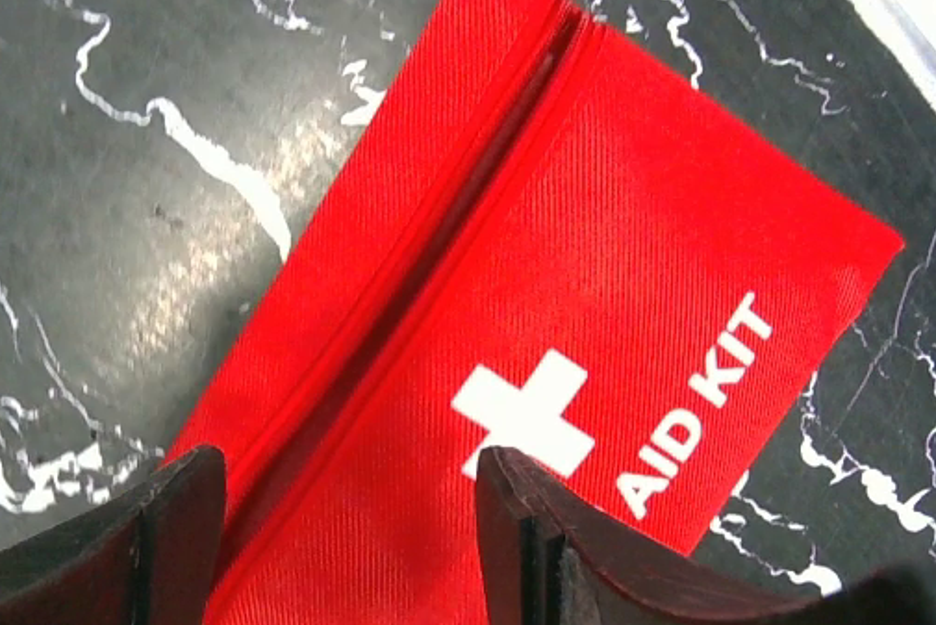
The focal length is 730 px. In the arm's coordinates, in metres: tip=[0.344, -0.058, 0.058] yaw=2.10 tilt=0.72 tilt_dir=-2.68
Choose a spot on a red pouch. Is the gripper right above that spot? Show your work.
Red pouch: pixel (592, 279)
Going straight down, the gripper lands at: (346, 436)
Gap right in the image ≈ 0.057 m
Gap up in the image ≈ 0.036 m
Image right, in the arm's axes = (cos(yaw), sin(yaw)) = (cos(2.10), sin(2.10)) = (-0.505, 0.863)
Image up, in the arm's axes = (-sin(yaw), cos(yaw)) = (-0.863, -0.505)
Move = gap right × image right + gap up × image up = 0.057 × (-0.505, 0.863) + 0.036 × (-0.863, -0.505) = (-0.060, 0.031) m
New position = tip + move = (0.344, -0.058) + (-0.060, 0.031) = (0.284, -0.027) m
Distance to move = √((-0.060)² + 0.031²) = 0.068 m
Lined up (within 0.02 m)? 0.068 ≥ 0.02, so no
